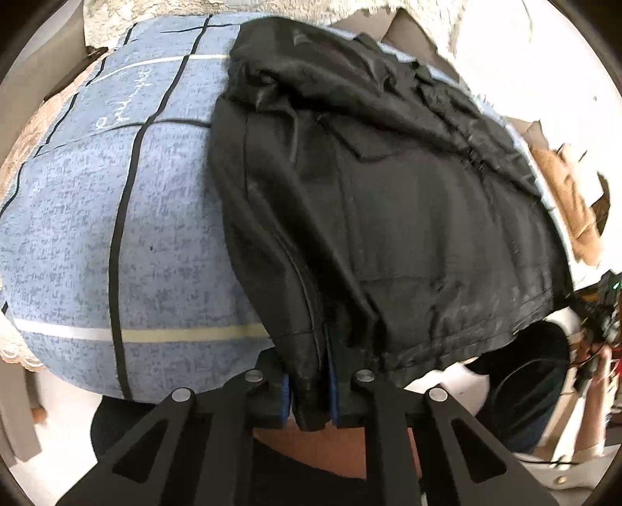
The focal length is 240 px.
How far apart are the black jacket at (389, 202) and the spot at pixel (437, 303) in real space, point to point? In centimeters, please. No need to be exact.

They're about 8 centimeters apart.

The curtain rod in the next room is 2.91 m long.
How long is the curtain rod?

2.91 m

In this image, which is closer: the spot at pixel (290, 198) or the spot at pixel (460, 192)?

Going with the spot at pixel (290, 198).

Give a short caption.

Gripper holding a black jacket

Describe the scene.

A wide-angle view looks down on a dark, shiny garment spread over a blue padded surface marked with dark and pale lines. A black two-jawed gripper reaches in from the bottom and holds the garment's edge. Part of a person's arm and some black equipment can be seen at the right.

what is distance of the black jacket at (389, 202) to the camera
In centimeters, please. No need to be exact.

Close to 17 centimeters.

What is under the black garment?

A blue padded surface with lines

